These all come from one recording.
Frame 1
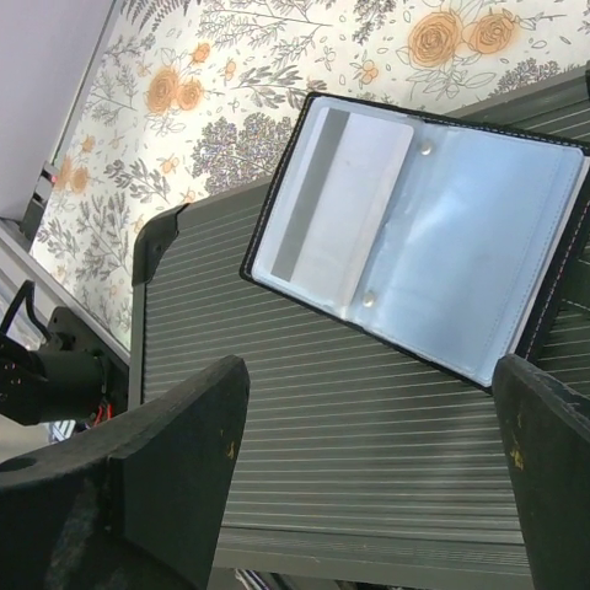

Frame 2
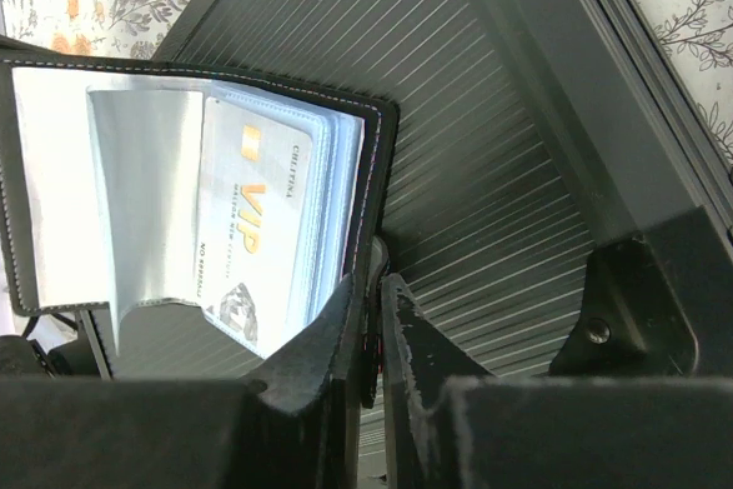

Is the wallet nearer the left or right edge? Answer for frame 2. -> left
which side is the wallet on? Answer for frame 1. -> right
